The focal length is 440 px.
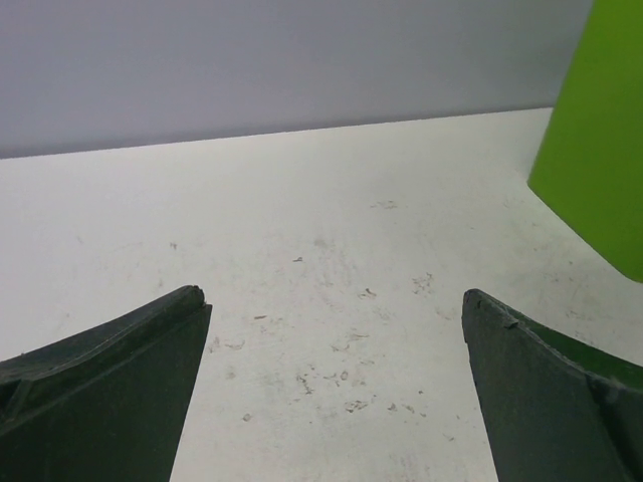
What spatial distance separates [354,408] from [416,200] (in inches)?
12.46

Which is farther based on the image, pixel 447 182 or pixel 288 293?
pixel 447 182

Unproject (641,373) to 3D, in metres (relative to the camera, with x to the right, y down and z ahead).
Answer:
(0.060, 0.025, 0.077)

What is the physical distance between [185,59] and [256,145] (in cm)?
15.4

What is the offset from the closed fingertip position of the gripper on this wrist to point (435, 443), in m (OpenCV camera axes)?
(0.100, 0.164, 0.235)

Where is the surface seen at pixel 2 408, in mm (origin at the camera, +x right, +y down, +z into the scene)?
(-46, 24, 64)

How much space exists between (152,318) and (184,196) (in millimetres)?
522

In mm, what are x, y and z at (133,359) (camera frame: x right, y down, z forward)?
(-43, 27, 100)

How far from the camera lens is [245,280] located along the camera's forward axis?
1.667 feet

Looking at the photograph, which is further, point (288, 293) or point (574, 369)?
point (288, 293)

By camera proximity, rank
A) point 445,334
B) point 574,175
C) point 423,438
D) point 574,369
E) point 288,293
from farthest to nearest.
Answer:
point 574,175 > point 288,293 > point 445,334 > point 423,438 > point 574,369

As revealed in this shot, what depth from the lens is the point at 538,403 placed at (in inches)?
3.40

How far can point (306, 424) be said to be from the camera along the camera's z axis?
1.297 ft

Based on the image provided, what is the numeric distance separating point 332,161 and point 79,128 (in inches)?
14.64

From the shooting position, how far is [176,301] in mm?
127

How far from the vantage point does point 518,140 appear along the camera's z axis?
2.399 ft

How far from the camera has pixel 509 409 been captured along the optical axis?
10.2 cm

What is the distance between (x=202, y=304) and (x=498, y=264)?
468mm

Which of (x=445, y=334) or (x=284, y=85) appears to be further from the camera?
(x=284, y=85)

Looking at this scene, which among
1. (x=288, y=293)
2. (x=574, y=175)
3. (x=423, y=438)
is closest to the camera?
(x=423, y=438)

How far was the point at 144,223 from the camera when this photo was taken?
56.8cm

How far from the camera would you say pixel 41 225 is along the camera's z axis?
1.844ft

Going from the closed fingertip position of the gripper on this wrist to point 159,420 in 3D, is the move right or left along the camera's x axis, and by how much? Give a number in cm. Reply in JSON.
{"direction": "left", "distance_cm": 4.6}

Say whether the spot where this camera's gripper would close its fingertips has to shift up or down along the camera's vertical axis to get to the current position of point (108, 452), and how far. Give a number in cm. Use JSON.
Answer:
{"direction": "down", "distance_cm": 2.5}

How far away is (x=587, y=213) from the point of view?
1.802 feet

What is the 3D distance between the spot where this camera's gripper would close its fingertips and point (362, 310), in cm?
34.1

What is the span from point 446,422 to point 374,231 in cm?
25.5
